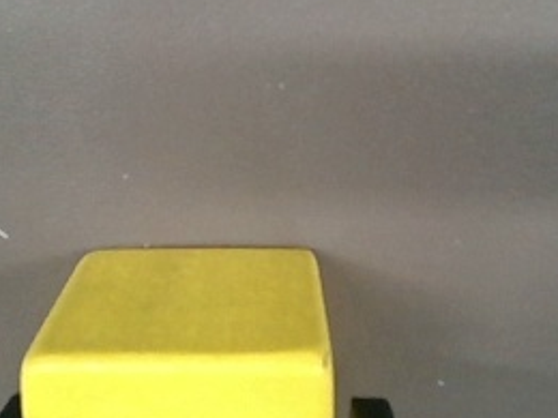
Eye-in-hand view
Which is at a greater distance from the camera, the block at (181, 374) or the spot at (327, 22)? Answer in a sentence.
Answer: Depth comparison of the block at (181, 374) and the spot at (327, 22): the farther is the spot at (327, 22).
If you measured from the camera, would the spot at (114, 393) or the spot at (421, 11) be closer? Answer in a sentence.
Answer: Measured from the camera, the closer of the spot at (114, 393) and the spot at (421, 11) is the spot at (114, 393).
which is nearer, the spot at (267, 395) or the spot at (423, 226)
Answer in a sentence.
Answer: The spot at (267, 395) and the spot at (423, 226) differ in depth, and the closer of them is the spot at (267, 395).
